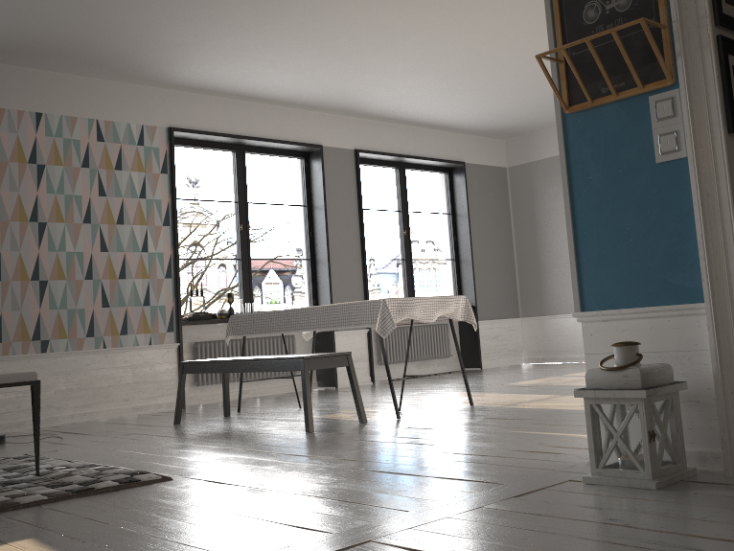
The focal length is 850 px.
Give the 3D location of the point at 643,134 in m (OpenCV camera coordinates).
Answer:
(1.05, -0.54, 3.16)

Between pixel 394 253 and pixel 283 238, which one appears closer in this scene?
pixel 283 238

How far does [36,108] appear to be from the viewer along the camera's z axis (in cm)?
725

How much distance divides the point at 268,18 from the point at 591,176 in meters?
3.82

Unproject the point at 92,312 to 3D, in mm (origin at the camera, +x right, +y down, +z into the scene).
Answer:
(-2352, 315, 7423)

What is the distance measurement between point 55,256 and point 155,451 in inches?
119

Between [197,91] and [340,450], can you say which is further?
[197,91]

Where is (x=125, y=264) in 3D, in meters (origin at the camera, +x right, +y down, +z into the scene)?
(-2.15, -0.10, 7.65)

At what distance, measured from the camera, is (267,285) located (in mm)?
45942

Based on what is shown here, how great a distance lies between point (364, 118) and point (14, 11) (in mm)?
4403

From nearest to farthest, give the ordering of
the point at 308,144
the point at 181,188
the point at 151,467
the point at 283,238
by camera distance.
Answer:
1. the point at 151,467
2. the point at 308,144
3. the point at 181,188
4. the point at 283,238

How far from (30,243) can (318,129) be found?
3358 mm

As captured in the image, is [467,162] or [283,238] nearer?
[467,162]

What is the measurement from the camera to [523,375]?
29.1 feet

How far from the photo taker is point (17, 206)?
23.3 ft

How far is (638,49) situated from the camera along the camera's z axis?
3.16m

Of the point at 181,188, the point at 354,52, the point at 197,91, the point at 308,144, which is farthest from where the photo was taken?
the point at 181,188

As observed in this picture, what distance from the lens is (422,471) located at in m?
3.49

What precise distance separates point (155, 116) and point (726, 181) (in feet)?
20.1

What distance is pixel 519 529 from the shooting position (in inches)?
95.3

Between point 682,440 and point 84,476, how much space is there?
260 cm

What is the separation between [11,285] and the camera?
701 centimetres

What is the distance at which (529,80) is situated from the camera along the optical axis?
8543mm
